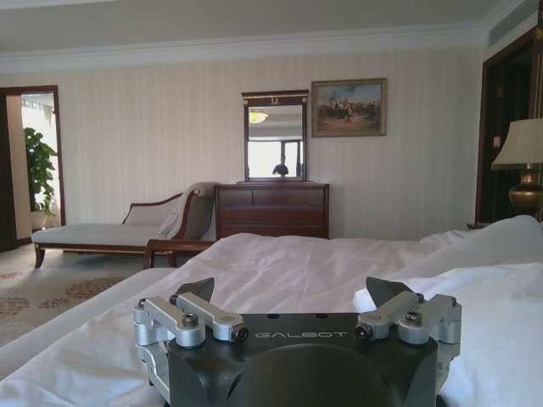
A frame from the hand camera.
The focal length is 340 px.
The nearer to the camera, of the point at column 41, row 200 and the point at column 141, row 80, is the point at column 141, row 80.
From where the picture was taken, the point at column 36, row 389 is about 0.50 m away.
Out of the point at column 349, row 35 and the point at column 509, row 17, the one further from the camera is the point at column 349, row 35.
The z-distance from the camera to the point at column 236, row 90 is 3.65 m.
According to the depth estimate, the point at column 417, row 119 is 3.44 m from the camera.
